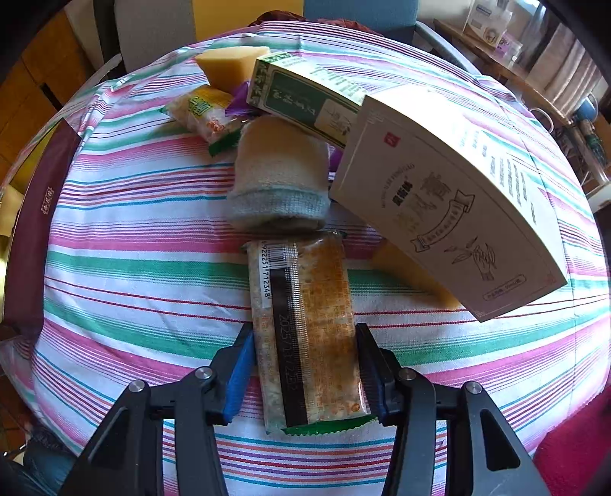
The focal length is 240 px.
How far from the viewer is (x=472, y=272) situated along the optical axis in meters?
0.075

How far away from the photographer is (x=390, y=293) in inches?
5.13

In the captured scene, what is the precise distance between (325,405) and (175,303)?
103mm

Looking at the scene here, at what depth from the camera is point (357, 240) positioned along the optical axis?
13.9cm

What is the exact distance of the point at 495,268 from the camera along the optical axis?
6.5 centimetres

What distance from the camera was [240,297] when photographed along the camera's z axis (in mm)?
129

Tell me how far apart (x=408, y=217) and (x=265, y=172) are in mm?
73

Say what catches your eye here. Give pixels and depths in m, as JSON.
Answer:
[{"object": "snack packet", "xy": [305, 324], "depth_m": 0.107}]

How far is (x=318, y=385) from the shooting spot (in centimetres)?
9.9

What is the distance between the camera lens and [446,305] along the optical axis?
12.7 centimetres

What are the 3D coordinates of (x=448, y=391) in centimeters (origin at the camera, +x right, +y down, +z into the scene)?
(5.5, 4.7, 6.7)

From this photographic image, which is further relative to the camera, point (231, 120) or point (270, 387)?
point (231, 120)

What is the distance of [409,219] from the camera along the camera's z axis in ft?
0.267

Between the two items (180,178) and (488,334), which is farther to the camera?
(180,178)

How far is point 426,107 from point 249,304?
12.6cm

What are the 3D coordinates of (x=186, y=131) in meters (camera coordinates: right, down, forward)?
(-0.108, -0.125, 0.170)

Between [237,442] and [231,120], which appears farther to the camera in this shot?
[231,120]

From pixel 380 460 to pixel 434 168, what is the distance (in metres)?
0.150
